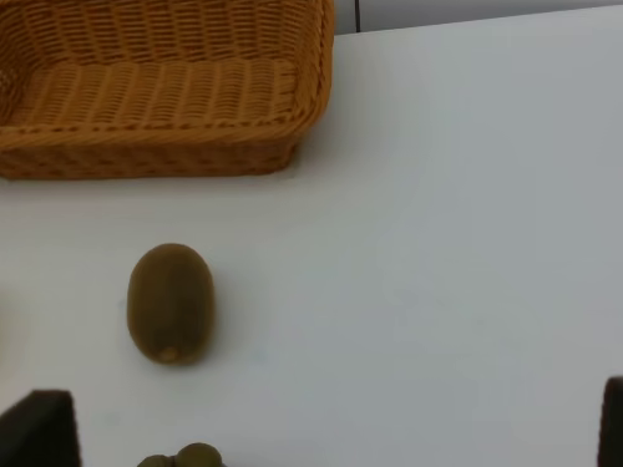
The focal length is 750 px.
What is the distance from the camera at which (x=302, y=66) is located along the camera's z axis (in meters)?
0.60

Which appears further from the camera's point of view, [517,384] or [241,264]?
[241,264]

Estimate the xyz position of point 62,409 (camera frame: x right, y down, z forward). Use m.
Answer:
(-0.038, 0.027, 0.115)

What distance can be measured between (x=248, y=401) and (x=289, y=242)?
0.12 meters

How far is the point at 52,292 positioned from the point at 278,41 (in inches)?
11.15

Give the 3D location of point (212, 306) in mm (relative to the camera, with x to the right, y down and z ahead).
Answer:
(-58, 43, 436)

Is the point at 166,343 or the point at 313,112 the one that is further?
the point at 313,112

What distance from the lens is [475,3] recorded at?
674 mm

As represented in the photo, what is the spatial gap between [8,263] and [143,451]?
0.593 feet

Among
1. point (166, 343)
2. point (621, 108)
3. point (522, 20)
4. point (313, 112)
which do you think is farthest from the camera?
point (522, 20)

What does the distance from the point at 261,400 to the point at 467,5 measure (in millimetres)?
429

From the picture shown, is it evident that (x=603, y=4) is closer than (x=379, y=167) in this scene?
No

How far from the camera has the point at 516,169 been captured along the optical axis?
532 millimetres

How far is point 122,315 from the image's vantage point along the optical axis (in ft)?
1.53

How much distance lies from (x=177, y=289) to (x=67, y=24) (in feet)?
1.06

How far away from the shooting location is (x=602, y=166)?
0.53m

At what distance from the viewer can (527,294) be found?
45.4cm

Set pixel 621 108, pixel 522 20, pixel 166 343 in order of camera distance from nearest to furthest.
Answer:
pixel 166 343
pixel 621 108
pixel 522 20

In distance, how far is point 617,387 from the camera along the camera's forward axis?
113 mm

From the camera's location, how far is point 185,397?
0.42 meters

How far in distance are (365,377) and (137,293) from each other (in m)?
0.14

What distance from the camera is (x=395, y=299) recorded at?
45.9 centimetres

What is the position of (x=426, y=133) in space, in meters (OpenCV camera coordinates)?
(0.087, -0.076, 0.569)
